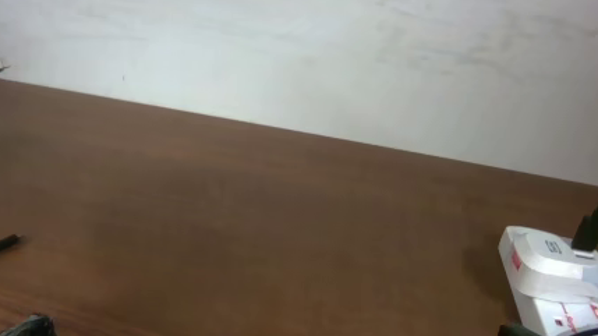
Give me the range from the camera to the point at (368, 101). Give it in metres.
Roughly 0.606 m.
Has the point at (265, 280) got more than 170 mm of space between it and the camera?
yes
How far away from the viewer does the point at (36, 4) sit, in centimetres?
Approximately 61.4 cm.
